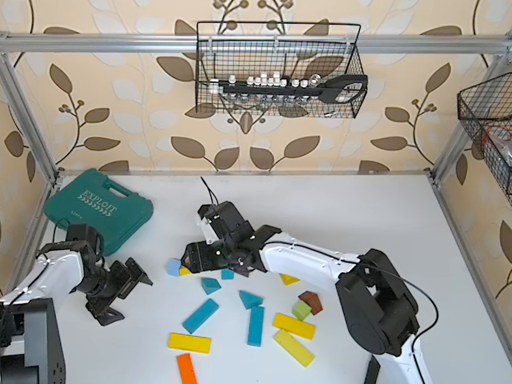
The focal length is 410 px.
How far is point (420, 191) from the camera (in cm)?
122.7
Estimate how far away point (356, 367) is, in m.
0.870
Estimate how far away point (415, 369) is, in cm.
60.1
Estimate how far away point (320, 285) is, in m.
0.626
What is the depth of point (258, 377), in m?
0.847
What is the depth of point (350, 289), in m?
0.555
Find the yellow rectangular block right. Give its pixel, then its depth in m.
(280, 321), 0.932 m
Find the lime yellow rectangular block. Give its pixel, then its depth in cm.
(300, 353), 88.7 cm
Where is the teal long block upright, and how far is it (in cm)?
(257, 319), 93.3 cm
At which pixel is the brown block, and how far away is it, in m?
(311, 299), 0.944 m
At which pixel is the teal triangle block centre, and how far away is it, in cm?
(248, 300), 96.2 cm
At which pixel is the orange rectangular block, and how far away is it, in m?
(188, 374), 0.846 m
